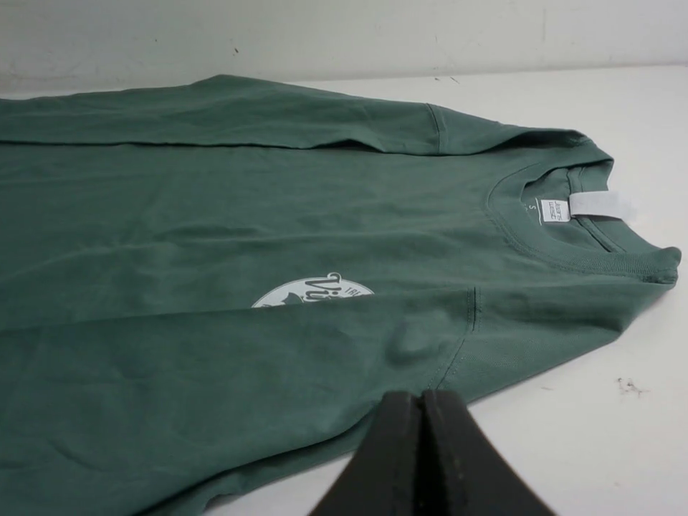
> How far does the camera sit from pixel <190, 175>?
approximately 55.7 centimeters
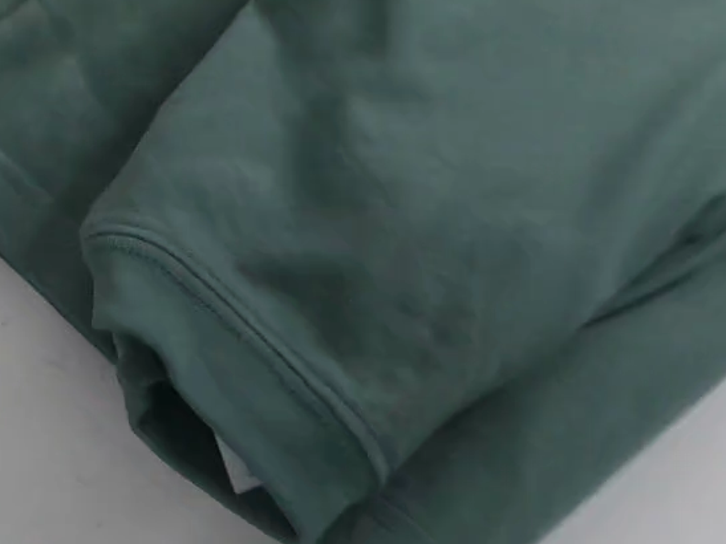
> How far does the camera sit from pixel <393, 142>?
approximately 31.6 centimeters
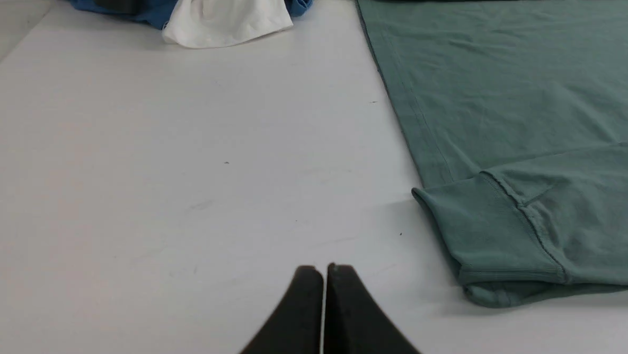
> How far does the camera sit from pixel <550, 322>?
approximately 25.6 centimeters
